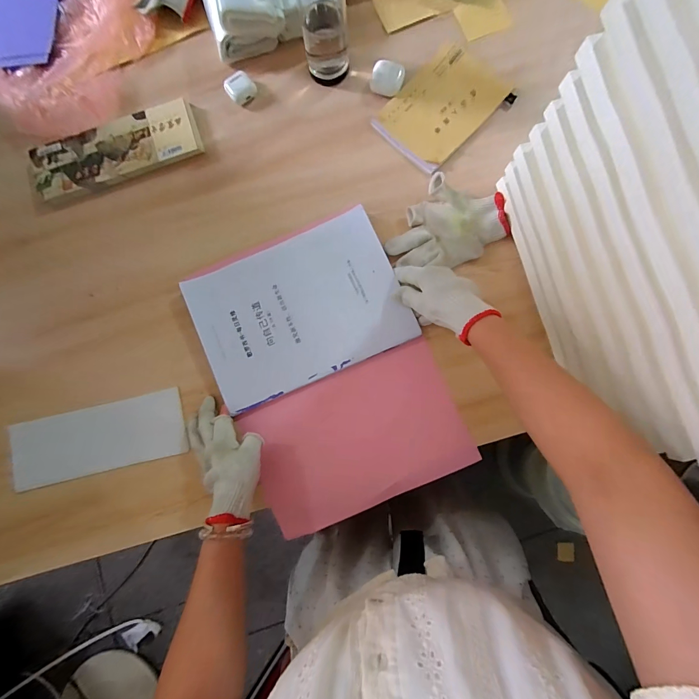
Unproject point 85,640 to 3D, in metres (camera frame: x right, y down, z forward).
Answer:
(-0.965, 1.061, 1.221)

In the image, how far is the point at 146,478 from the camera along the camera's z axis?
1.606 feet

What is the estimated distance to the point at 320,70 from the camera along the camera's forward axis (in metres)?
0.545

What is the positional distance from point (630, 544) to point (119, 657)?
5.843 ft

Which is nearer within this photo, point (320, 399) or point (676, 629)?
point (676, 629)

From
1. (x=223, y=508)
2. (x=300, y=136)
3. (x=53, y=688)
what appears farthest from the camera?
(x=53, y=688)

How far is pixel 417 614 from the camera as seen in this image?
0.250 m

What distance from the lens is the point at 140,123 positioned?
535mm

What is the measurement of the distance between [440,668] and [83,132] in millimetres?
806

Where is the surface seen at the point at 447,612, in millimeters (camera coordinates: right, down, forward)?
(71, 190, 241)

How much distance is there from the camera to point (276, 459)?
477mm

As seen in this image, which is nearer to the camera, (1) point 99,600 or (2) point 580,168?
(2) point 580,168

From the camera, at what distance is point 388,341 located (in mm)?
483

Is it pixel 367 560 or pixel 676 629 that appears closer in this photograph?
pixel 676 629

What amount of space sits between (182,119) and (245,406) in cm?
47.0

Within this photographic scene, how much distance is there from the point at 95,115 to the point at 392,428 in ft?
2.264

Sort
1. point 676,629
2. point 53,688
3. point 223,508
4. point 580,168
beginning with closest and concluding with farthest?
point 676,629
point 580,168
point 223,508
point 53,688

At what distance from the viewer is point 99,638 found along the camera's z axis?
1.231 m

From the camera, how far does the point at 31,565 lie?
0.488 m

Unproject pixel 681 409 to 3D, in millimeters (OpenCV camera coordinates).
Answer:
(289, 52, 291)

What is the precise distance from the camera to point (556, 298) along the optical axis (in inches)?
16.60

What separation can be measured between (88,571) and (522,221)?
2.104 m

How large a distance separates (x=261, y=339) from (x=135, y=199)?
29.1cm
